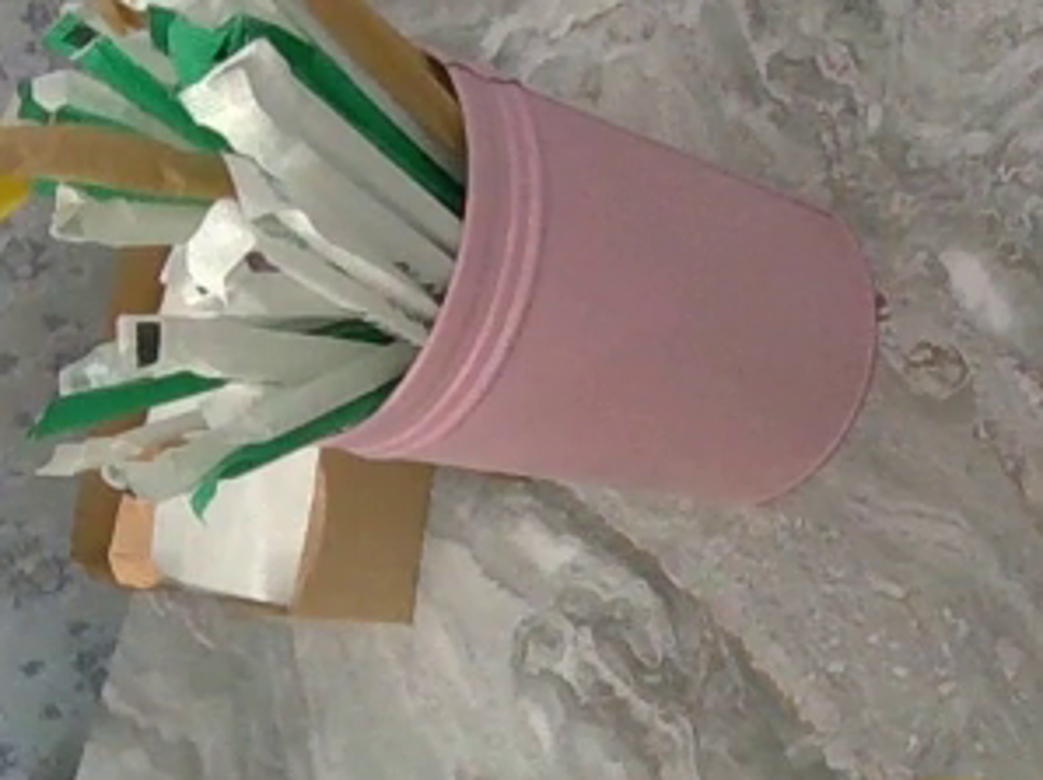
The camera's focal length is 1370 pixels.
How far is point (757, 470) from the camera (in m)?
0.412
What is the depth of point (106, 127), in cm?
30.1
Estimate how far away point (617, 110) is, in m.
0.523
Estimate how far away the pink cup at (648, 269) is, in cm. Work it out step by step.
Real size ≈ 9.5 cm
Opposite edges: (582, 481), (685, 154)
Apparent size = √((685 - 582)² + (481 - 154)²) = 343 px
Depth = focal length × real size / apparent size = 1370 × 9.5 / 343 = 37.9 cm
